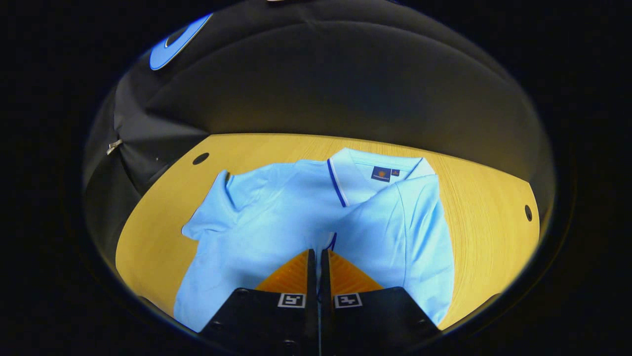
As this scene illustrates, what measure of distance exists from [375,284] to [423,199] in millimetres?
143

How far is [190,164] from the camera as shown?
0.28m

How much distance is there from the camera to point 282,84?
0.20 m

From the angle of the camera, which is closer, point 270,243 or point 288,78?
point 270,243

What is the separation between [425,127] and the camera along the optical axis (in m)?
0.20

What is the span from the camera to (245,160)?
0.26 m

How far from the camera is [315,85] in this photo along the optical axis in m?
0.19

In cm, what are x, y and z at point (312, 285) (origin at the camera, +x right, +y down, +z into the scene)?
(-0.2, 7.4, 8.0)

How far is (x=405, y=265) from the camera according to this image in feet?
0.38

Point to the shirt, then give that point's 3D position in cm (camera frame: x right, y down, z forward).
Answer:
(256, 232), at (-6.9, 6.7, 16.7)

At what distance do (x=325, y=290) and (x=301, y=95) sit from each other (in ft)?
0.89

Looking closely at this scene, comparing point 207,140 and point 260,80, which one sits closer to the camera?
point 260,80

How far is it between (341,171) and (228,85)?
0.27 meters

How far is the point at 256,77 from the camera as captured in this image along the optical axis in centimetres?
18.6

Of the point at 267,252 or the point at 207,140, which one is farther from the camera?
the point at 207,140

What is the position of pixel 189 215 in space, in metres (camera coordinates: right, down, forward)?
(-0.195, 0.058, 0.179)

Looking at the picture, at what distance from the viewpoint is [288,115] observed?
0.861 feet

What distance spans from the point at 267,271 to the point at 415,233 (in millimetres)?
163
